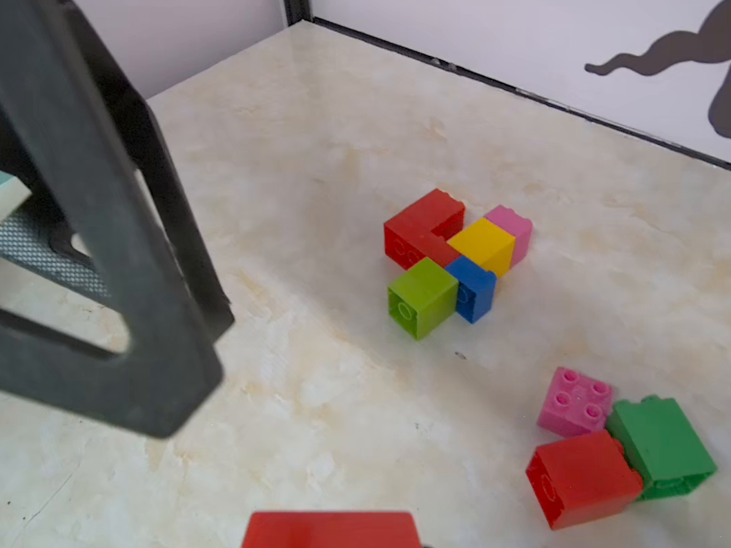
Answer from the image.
**teleop here, will the lime brick at pixel (420, 295) fit between the pads at 2 centimetres open? True or false?**
false

**Estimate how far from the lens the lime brick at pixel (420, 295) is. Report lengths in centimeters. Round it. Spell it out.**
thirty-two centimetres

